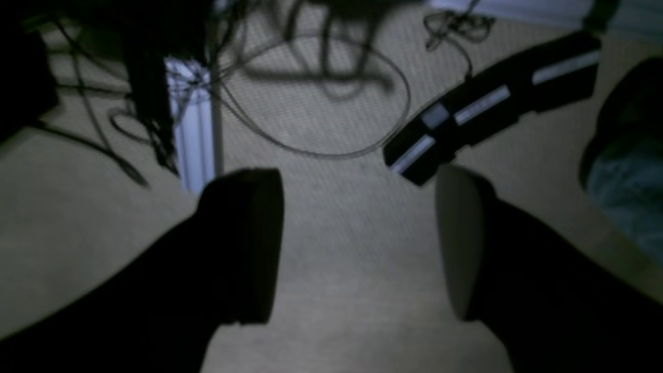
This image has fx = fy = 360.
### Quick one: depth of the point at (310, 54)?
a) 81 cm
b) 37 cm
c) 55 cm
c

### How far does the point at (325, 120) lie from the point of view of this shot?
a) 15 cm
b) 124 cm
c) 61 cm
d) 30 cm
c

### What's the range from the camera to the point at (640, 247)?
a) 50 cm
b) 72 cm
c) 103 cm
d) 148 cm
a

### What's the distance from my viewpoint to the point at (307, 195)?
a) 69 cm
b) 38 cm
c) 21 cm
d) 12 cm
a

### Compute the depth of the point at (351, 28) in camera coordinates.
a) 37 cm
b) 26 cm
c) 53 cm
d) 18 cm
c

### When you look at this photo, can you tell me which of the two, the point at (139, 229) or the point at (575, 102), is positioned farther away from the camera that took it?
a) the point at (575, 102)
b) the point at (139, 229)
b

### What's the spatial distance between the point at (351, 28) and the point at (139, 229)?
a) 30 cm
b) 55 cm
b

